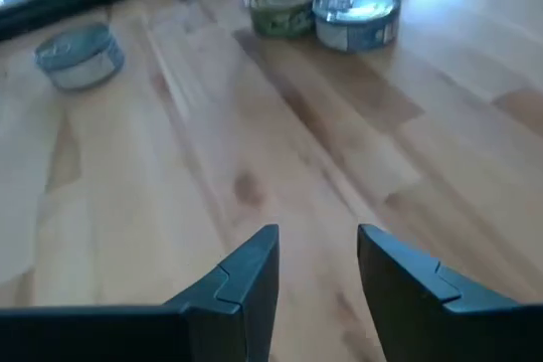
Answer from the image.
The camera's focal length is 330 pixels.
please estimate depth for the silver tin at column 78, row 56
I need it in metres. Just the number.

0.337

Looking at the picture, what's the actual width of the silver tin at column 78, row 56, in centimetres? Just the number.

7.6

